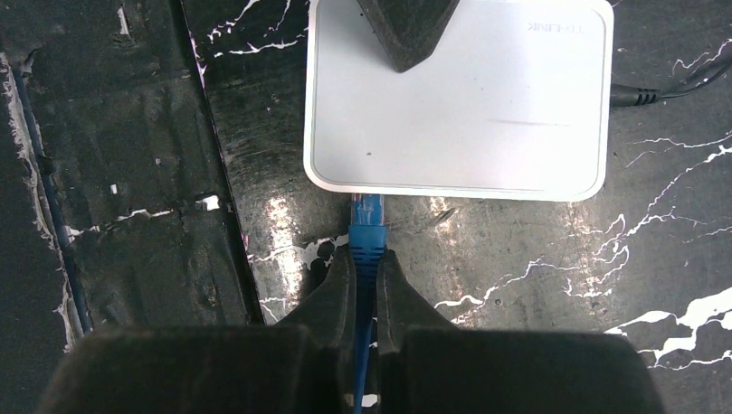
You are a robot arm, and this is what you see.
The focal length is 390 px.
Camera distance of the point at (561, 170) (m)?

approx. 0.131 metres

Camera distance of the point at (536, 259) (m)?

approx. 0.156 metres

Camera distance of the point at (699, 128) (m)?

approx. 0.156 metres

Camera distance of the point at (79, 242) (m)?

approx. 0.152 metres

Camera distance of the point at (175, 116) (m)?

approx. 0.153 metres

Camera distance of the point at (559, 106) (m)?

approx. 0.130 metres

